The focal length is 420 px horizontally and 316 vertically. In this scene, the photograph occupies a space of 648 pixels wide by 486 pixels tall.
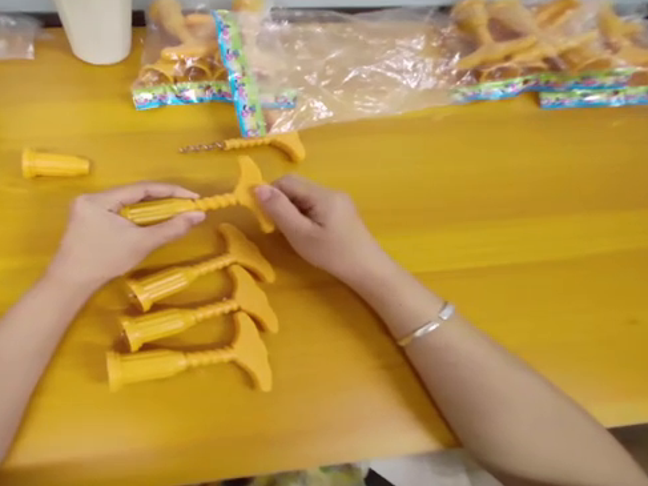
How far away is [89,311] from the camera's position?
290 millimetres

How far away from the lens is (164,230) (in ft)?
0.910

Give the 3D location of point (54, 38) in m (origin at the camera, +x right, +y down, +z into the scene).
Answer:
(-0.286, -0.294, 0.395)

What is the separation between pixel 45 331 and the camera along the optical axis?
0.237m

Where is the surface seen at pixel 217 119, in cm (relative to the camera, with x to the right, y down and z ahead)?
(-11.2, -17.1, 42.9)

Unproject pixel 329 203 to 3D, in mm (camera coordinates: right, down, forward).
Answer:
(0, -36, 306)

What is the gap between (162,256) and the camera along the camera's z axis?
339 mm

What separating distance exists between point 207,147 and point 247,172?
0.379ft

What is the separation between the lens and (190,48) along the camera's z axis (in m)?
0.391

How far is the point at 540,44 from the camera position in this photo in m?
0.518

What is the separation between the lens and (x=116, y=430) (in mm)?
266

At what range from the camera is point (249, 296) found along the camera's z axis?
0.329 m

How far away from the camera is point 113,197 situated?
0.859ft

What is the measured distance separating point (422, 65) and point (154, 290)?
378mm

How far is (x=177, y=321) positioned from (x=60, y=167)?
204 mm

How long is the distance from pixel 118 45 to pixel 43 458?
0.485 metres

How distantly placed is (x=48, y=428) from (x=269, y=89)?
1.434 feet
